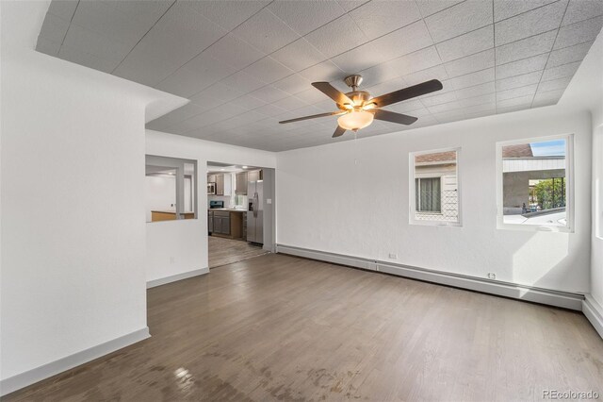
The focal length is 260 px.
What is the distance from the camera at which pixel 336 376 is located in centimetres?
206

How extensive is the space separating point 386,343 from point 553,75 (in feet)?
9.56

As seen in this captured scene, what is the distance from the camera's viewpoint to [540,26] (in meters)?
1.66

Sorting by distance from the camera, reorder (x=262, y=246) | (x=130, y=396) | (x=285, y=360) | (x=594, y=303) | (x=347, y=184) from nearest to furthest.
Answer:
1. (x=130, y=396)
2. (x=285, y=360)
3. (x=594, y=303)
4. (x=347, y=184)
5. (x=262, y=246)

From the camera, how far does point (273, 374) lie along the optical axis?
2.08 m

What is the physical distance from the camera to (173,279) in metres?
4.36

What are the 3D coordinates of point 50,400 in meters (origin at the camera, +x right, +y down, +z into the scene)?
(-1.79, 1.42, 1.83)

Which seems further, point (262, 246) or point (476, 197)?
point (262, 246)

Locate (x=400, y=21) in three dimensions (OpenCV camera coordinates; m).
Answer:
(0.63, -1.13, 1.62)

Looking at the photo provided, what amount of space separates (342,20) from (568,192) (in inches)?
145

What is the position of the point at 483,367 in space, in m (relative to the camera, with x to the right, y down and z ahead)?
(1.53, 1.40, 2.15)

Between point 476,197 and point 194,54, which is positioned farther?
point 476,197

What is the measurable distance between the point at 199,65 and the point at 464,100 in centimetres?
285

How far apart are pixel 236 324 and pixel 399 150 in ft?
12.3

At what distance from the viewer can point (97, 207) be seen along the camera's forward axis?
2.39 m

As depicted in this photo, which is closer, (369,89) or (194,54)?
(194,54)

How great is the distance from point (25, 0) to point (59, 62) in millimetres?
713

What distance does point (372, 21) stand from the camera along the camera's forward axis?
162 centimetres

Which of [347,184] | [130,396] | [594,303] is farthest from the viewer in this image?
[347,184]

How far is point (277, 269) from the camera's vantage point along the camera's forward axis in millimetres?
5023

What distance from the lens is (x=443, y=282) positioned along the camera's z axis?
4.04 metres

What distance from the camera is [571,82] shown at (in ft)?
7.97

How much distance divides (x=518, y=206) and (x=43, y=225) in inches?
214
